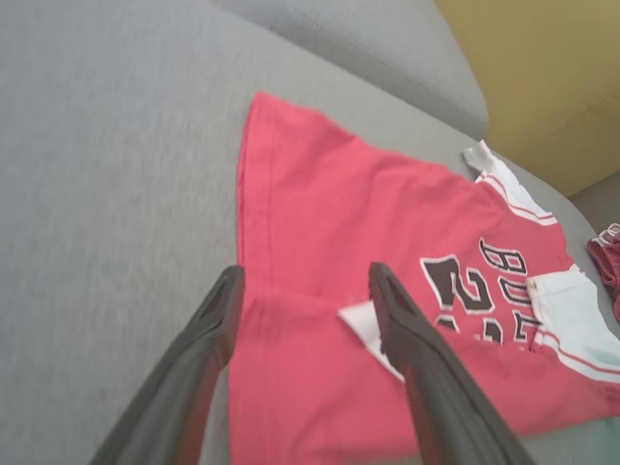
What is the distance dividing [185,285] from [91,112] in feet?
0.372

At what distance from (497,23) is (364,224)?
3.036 feet

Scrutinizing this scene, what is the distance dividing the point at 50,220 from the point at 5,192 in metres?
0.022

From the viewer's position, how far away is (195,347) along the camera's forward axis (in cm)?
7.4

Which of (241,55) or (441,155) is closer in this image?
(241,55)

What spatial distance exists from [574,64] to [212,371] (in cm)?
88.9

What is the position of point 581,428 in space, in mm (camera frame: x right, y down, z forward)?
(249, 179, 270)

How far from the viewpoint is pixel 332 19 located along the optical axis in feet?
1.697

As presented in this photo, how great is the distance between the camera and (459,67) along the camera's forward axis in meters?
0.708

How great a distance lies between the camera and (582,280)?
0.341 metres

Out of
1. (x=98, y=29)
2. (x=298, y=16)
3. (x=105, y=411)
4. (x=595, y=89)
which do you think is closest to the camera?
(x=105, y=411)

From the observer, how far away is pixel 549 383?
0.797 feet

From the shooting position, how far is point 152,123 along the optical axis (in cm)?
18.9

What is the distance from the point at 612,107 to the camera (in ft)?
1.977

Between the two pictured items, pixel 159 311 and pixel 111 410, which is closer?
pixel 111 410

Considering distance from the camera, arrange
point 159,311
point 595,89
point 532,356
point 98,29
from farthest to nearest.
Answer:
1. point 595,89
2. point 532,356
3. point 98,29
4. point 159,311

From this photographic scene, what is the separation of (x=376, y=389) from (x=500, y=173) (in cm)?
32.8

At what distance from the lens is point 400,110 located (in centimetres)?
38.3

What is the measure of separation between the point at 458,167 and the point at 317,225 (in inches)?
9.58

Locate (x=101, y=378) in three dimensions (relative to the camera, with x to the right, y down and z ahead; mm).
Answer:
(-85, 59, 121)

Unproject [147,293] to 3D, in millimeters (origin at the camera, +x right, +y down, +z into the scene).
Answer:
(-75, 28, 143)

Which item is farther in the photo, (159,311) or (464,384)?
(159,311)

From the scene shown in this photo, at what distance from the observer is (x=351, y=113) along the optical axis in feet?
1.016
